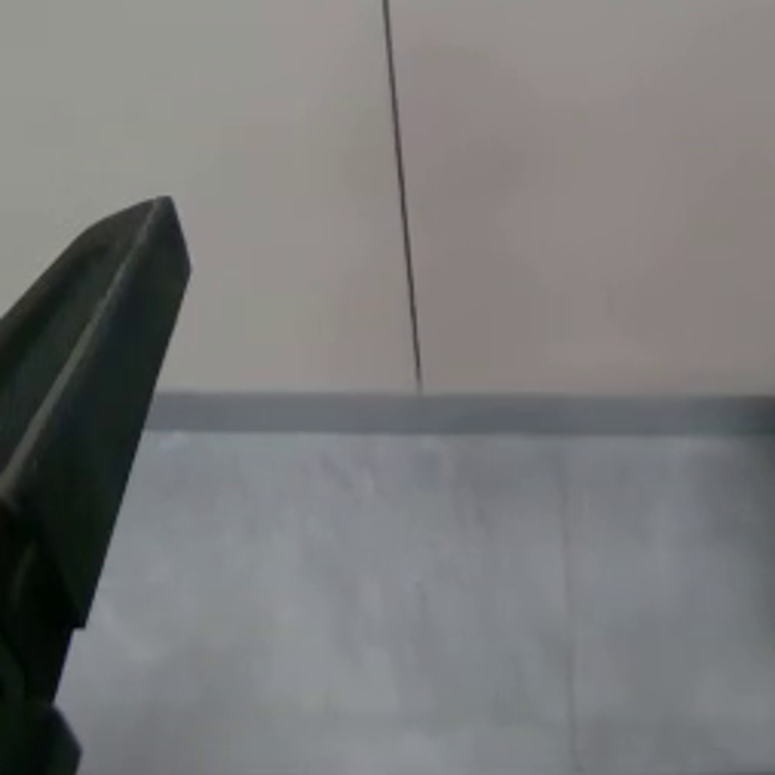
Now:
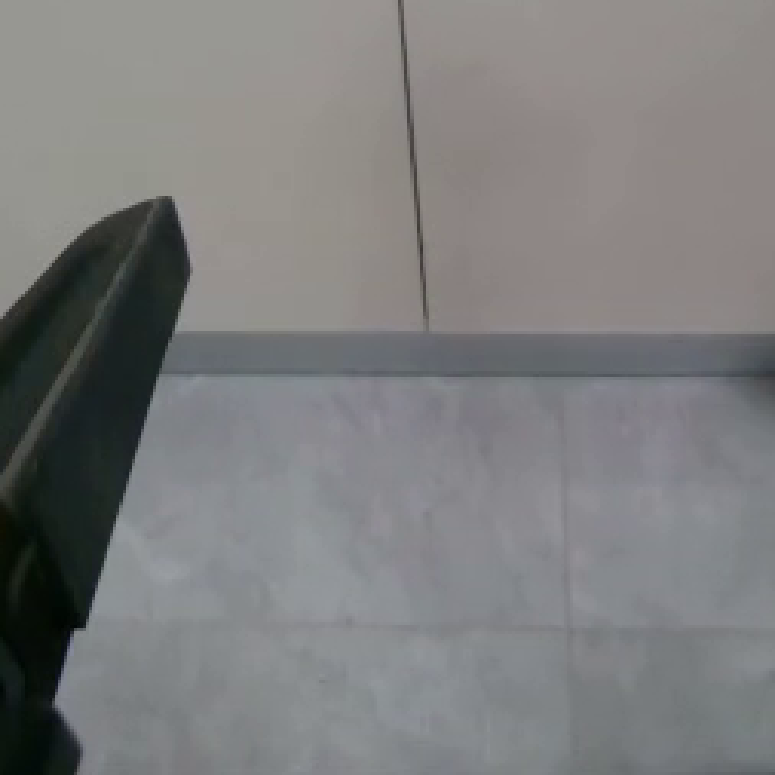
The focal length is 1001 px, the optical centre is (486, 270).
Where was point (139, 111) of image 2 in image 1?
[109, 167]
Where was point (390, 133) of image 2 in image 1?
[380, 189]
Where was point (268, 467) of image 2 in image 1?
[252, 532]
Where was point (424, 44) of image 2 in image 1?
[416, 97]
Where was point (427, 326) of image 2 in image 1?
[419, 386]
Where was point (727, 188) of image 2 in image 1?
[743, 245]
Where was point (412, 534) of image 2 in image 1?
[404, 609]
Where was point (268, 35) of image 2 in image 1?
[246, 87]
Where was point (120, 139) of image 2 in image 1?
[89, 195]
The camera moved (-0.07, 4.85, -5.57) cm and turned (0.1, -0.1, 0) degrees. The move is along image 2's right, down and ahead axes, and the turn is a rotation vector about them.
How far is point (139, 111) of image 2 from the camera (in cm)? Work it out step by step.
In image 1: (109, 167)
Lens distortion: small
Without the rotation = (109, 167) rotated by (-0.1, 0.1, 0) degrees = (111, 169)
Shift in y = 169 - 111 = 58 px
Pixels from centre = 169 - 270 = -101 px
Depth = (focal length * move down - pixels from centre * move ahead) / shift = (1001 * 4.85 - (-101) * (-5.57)) / 58 = (4854.85 - 562.57) / 58 = 4292.28 / 58 = 74.0 cm
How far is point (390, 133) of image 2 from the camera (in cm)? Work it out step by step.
In image 1: (380, 189)
Lens distortion: small
Without the rotation = (380, 189) rotated by (-0.1, 0.1, 0) degrees = (382, 191)
Shift in y = 191 - 133 = 58 px
Pixels from centre = 191 - 270 = -79 px
Depth = (focal length * move down - pixels from centre * move ahead) / shift = (1001 * 4.85 - (-79) * (-5.57)) / 58 = (4854.85 - 440.03) / 58 = 4414.82 / 58 = 76.1 cm
